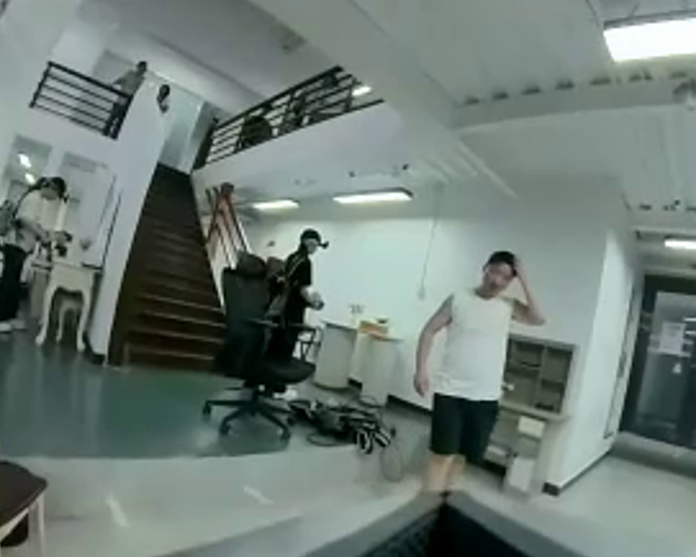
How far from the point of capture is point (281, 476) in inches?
82.02

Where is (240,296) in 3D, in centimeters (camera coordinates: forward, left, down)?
(244.6, 67.2, 10.7)

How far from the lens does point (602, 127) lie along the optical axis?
221.7 cm

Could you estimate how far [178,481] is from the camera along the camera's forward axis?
1720 mm

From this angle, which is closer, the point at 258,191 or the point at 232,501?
the point at 232,501

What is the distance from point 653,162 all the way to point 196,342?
428.4 centimetres

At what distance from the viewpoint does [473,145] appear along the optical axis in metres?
2.82

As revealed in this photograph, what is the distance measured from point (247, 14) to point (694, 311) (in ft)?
23.59

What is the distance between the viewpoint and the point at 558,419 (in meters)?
2.55

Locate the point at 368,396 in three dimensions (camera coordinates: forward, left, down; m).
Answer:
(3.817, -0.183, 1.193)

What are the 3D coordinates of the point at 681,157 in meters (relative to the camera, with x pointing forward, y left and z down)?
(2.104, -2.355, -0.952)

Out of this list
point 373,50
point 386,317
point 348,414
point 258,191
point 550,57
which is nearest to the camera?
point 550,57

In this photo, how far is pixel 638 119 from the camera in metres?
1.98

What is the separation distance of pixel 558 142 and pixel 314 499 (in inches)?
119.20

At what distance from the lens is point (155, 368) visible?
3.23 m

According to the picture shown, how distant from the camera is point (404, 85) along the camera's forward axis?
2.35 m

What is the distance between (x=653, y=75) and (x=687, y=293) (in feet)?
12.53

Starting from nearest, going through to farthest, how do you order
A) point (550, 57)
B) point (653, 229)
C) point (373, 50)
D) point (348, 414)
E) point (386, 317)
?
point (550, 57), point (373, 50), point (348, 414), point (653, 229), point (386, 317)

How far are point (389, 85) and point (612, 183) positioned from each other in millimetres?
2091

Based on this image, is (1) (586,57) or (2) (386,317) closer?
(1) (586,57)

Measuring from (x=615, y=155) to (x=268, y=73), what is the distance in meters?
5.49

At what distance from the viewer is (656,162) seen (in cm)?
232.3
